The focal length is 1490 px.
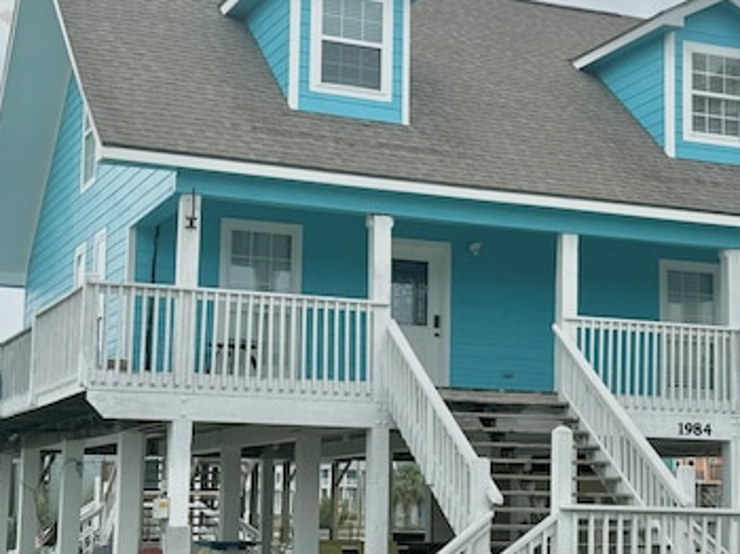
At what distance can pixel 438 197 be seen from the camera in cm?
1683

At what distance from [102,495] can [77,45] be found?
63.1ft

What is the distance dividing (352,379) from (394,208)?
77.2 inches

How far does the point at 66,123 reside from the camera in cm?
2300

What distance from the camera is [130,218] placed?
1843 cm

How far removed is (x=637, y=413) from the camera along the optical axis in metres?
17.2

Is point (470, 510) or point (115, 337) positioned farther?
point (115, 337)

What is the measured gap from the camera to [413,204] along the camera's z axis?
16.7 metres

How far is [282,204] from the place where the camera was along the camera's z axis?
53.3ft

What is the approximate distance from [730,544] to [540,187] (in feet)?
18.1

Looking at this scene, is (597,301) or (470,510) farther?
(597,301)

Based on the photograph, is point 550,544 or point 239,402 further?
point 239,402

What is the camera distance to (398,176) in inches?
646

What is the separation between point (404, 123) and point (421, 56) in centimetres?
289

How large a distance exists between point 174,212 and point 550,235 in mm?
5302

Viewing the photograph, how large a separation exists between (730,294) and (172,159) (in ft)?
23.4

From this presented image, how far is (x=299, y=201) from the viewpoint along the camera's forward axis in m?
16.2

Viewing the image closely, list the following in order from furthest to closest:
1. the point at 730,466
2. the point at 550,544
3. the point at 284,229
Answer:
the point at 284,229 > the point at 730,466 > the point at 550,544

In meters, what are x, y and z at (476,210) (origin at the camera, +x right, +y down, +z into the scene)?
(1.23, -0.77, 17.14)

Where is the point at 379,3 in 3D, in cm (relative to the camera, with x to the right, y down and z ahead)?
(12, -332, 1819)

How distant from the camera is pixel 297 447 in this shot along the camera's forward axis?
18.7 m

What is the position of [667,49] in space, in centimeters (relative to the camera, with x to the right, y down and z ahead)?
(401, -307, 1999)

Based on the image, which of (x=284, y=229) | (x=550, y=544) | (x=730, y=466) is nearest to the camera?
(x=550, y=544)
